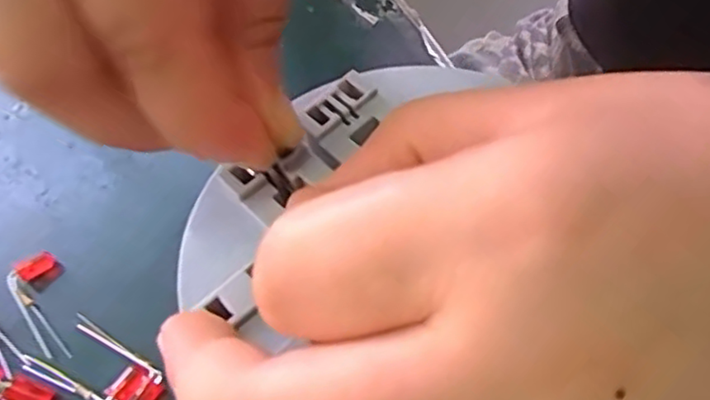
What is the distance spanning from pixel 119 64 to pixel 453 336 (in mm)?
78

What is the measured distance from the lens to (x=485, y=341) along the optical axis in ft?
0.26

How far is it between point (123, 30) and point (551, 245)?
0.08m

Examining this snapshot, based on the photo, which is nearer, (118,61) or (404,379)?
(404,379)

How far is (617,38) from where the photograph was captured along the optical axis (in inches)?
11.20

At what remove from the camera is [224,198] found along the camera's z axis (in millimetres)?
160

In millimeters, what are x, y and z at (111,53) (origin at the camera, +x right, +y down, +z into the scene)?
(-43, -26, 116)

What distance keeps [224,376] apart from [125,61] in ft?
0.20

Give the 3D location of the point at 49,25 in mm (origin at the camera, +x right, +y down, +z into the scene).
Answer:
(-52, -30, 112)

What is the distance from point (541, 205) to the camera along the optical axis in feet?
0.26

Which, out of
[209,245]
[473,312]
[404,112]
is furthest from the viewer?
[209,245]

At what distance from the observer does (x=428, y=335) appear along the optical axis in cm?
8.3

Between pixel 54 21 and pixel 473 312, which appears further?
pixel 54 21

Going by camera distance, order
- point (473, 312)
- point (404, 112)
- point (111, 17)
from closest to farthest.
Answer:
point (473, 312) → point (111, 17) → point (404, 112)

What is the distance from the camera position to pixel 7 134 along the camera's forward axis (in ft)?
0.67

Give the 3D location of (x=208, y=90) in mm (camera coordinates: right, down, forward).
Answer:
(-28, -21, 123)

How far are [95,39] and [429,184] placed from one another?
0.07 meters

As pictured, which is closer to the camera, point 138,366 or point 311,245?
point 311,245

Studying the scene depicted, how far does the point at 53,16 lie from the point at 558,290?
0.307 feet

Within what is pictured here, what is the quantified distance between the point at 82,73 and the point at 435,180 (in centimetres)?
7.0

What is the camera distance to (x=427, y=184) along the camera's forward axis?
88 millimetres

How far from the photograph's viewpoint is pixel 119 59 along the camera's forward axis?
117mm

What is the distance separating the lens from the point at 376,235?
0.284ft
